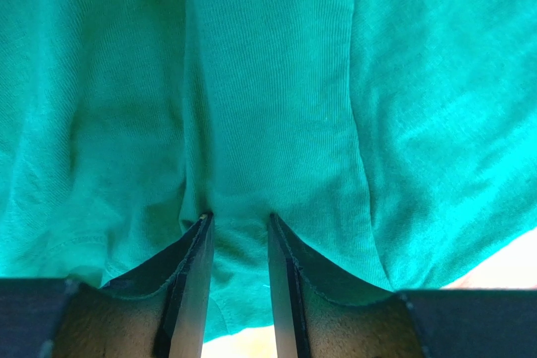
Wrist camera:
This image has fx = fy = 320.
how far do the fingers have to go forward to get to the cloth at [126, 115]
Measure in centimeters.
1.3

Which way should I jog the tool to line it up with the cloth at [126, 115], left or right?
left

